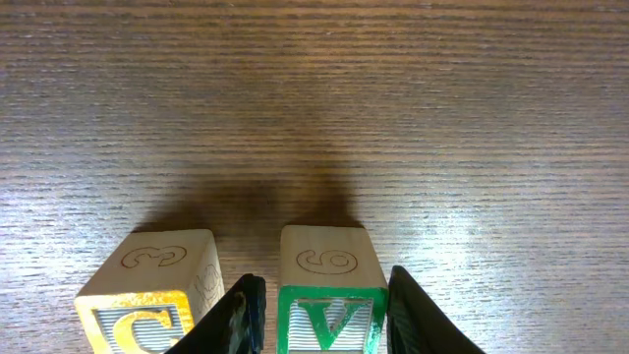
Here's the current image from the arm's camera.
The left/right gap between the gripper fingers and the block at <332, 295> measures 0.006 meters right.
